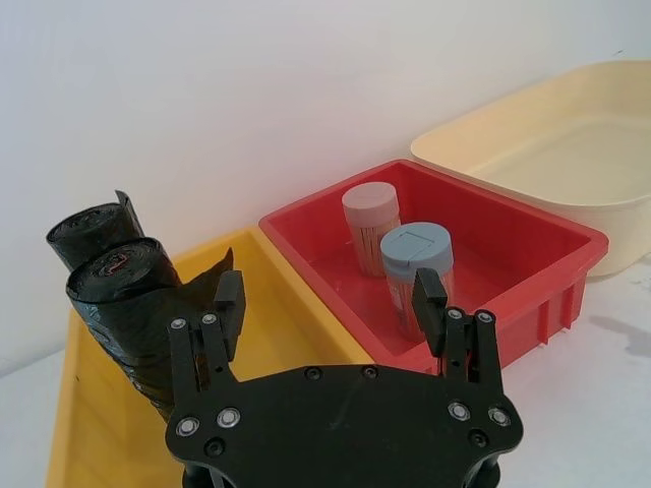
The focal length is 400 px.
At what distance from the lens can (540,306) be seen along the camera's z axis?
28.5 centimetres

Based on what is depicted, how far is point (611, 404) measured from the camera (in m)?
0.271

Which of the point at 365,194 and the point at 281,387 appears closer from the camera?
the point at 281,387

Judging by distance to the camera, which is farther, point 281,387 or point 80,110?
point 80,110

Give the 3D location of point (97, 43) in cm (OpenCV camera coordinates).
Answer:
(-20.1, -17.9, 34.9)

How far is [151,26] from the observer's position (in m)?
0.363

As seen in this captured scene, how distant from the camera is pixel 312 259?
1.510 feet

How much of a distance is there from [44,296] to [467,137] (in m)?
0.555

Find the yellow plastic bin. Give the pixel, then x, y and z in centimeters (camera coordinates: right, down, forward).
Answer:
[281, 321], at (-4.3, 7.5, 39.3)

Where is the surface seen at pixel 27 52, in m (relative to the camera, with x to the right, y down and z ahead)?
(-0.248, -0.161, 0.331)

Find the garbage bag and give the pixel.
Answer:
[121,314]

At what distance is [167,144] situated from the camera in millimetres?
407

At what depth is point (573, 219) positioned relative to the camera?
0.328 metres

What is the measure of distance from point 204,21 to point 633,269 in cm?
46.5

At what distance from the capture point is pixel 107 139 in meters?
0.380

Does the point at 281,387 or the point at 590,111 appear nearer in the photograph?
the point at 281,387

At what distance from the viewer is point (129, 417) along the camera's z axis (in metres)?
0.335

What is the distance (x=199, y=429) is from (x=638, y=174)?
57.9 centimetres

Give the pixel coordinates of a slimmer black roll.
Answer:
(90, 226)

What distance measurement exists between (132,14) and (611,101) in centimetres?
62.8
